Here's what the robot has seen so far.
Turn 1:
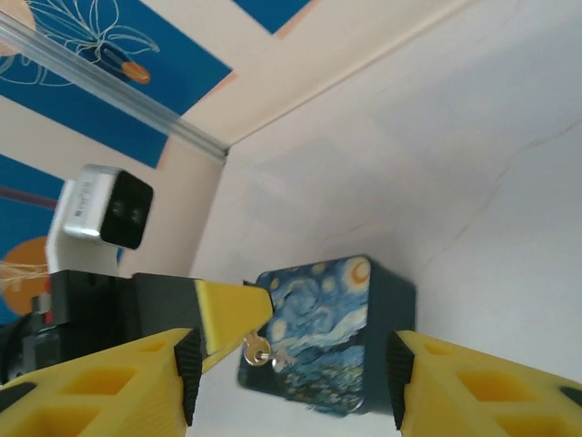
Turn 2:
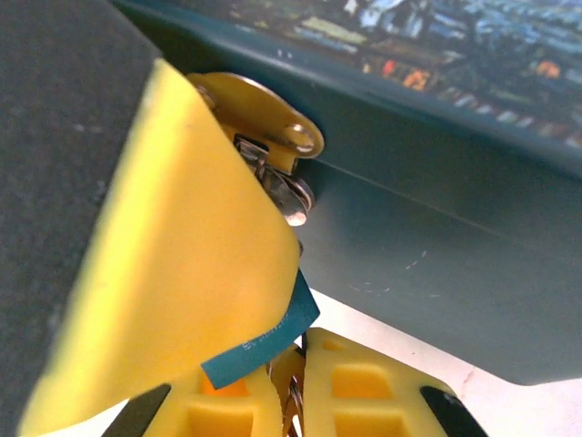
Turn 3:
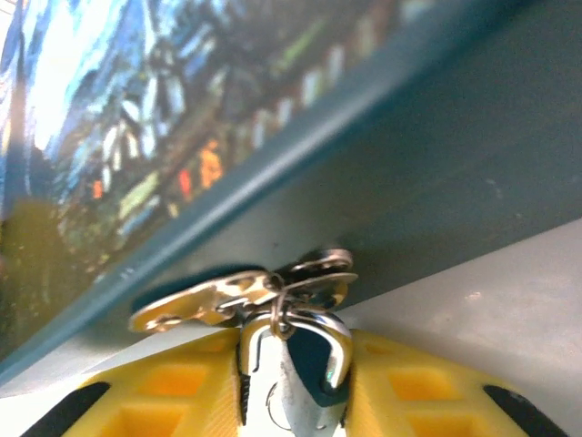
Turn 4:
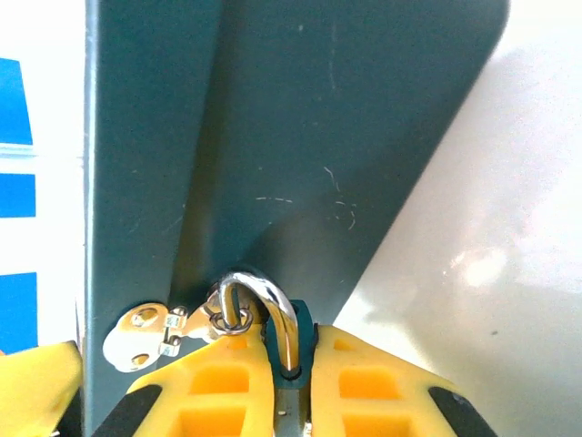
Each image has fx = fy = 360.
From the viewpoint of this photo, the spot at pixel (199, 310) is 86 mm away.
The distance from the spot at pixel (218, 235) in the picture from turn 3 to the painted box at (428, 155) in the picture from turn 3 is 28 mm.
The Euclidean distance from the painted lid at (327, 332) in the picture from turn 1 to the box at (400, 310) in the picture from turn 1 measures 69 mm.
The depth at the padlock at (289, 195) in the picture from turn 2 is 71 mm.
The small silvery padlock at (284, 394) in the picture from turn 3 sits 92 mm from the camera.
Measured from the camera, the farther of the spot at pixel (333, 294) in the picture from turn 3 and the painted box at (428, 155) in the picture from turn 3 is the spot at pixel (333, 294) in the picture from turn 3.
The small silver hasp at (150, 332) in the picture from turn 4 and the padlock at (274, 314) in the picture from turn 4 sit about 32 mm from each other.
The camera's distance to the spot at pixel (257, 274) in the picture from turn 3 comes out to 61 mm.
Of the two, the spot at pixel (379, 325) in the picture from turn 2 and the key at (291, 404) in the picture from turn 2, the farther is the spot at pixel (379, 325) in the picture from turn 2.
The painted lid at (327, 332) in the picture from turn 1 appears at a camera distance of 317 mm.
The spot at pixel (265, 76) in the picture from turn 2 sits 49 mm from the camera.
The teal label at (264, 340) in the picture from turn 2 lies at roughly 61 mm from the camera.
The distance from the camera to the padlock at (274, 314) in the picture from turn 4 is 75 mm.
